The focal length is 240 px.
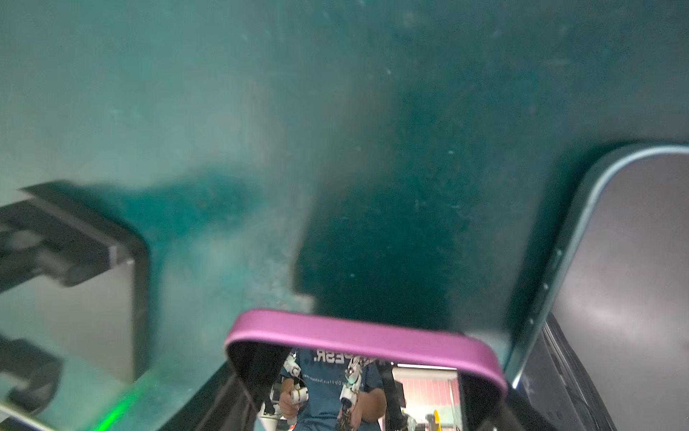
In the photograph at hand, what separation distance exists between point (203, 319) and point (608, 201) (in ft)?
0.604

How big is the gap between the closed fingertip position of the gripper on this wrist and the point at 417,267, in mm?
38

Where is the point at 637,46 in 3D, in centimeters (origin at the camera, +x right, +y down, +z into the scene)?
(7.0, -3.8, 6.0)

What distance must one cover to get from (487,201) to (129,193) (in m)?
0.157

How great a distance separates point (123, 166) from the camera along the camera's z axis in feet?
0.367

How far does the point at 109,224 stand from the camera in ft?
0.405

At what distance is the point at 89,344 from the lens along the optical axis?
0.524 feet

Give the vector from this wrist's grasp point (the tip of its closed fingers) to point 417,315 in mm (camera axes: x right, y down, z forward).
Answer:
(26, -8, 8)

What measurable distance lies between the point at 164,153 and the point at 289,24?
0.074 m

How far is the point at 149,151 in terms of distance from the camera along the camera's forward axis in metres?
0.105

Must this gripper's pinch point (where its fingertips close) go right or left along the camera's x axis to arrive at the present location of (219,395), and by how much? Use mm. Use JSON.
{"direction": "left", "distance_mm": 38}

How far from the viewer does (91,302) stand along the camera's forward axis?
141 mm

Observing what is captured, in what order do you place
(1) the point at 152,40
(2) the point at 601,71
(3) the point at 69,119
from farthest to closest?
1. (3) the point at 69,119
2. (1) the point at 152,40
3. (2) the point at 601,71

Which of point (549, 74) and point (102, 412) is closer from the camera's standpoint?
point (549, 74)

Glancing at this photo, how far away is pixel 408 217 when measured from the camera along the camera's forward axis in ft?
0.290

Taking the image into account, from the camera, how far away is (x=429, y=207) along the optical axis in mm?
86

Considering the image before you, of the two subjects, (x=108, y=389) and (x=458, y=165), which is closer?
(x=458, y=165)

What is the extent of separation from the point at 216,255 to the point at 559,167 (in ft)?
0.459

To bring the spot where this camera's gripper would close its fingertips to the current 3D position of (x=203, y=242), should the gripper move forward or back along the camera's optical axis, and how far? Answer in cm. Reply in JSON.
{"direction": "forward", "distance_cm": 2.2}

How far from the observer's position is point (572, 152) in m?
0.071

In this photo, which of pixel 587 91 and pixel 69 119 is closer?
pixel 587 91

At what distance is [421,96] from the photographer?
2.94 inches

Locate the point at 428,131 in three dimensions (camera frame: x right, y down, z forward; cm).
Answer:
(2.3, -2.3, 7.8)

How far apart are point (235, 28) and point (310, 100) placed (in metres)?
0.033

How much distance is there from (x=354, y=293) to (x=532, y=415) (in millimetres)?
65

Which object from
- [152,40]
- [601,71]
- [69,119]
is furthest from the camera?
[69,119]

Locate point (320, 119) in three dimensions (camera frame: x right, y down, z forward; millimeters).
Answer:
(-13, -29, 84)
